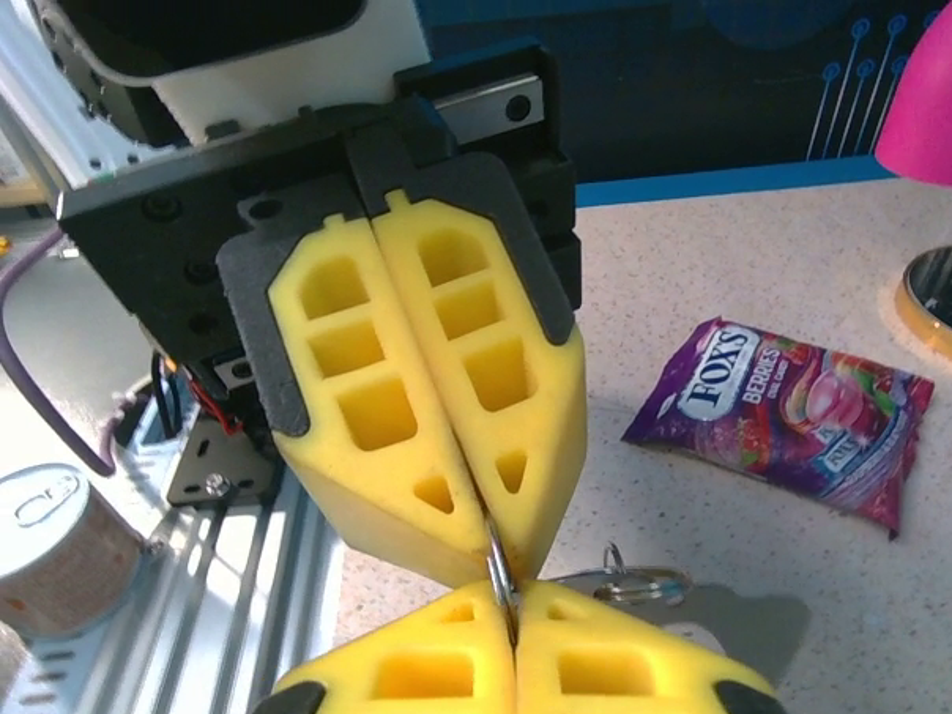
Question: Does the end effector need a leftward or rightward shift to align with the purple candy bag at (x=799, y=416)? Tell me briefly.
Answer: right

Question: Is the gripper going to be short of the purple candy bag even after moving 40 cm in the direction it points?
Answer: no

Question: lateral offset of the can from the end effector's fingertips. Answer in cm. Tell me briefly.
Answer: Roughly 22 cm to the left.

Question: If we only count the gripper's forward direction, how far is the can from the fingertips? Answer in cm. Answer in a sentence.
Answer: The can is 17 cm ahead.

